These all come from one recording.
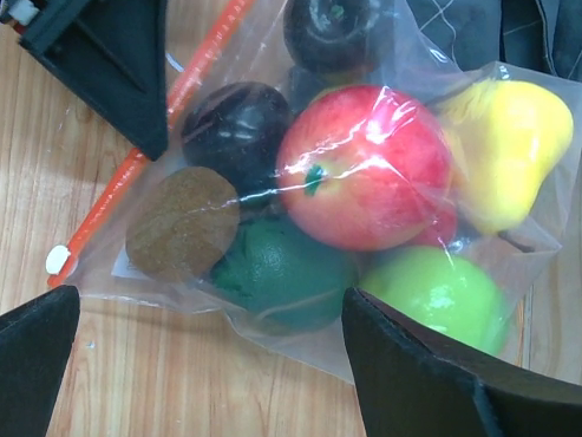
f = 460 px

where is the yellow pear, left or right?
right
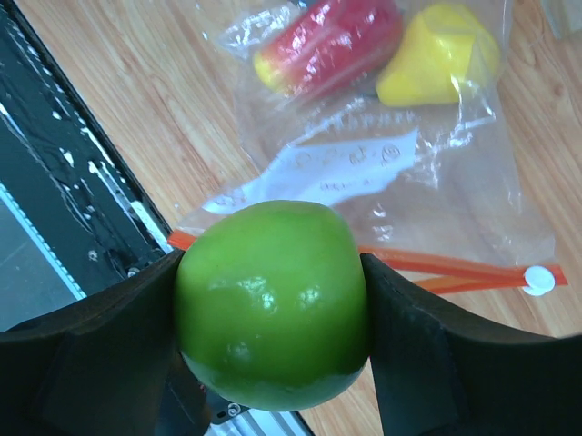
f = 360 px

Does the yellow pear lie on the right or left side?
right
